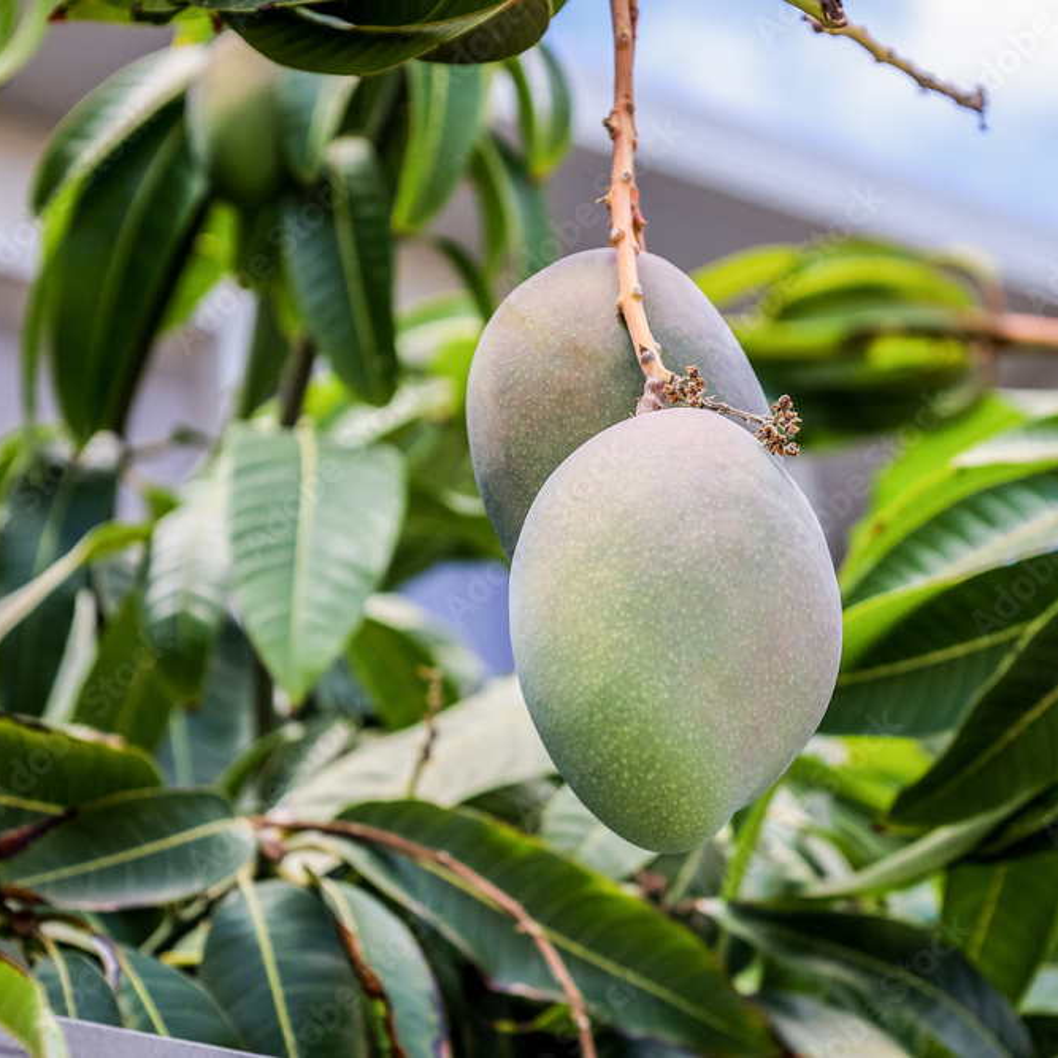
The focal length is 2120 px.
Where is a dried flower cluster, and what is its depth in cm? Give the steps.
Position in the image: (766, 424)
Edge pixels: (667, 381), (797, 435)
Size in pixels = √((797 - 667)² + (435 - 381)²) = 141 px
Actual size ≈ 3.6 cm
Depth = focal length × actual size / size in pixels = 2120 × 3.6 / 141 = 54.1 cm
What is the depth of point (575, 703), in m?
0.48
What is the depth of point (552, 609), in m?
0.49
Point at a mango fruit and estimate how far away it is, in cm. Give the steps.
Position in the image: (674, 625)
Edge pixels: (670, 411), (674, 849)
Size in pixels = √((674 - 670)² + (849 - 411)²) = 438 px
Actual size ≈ 10.0 cm
Depth = focal length × actual size / size in pixels = 2120 × 10.0 / 438 = 48.4 cm
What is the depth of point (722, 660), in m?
0.48
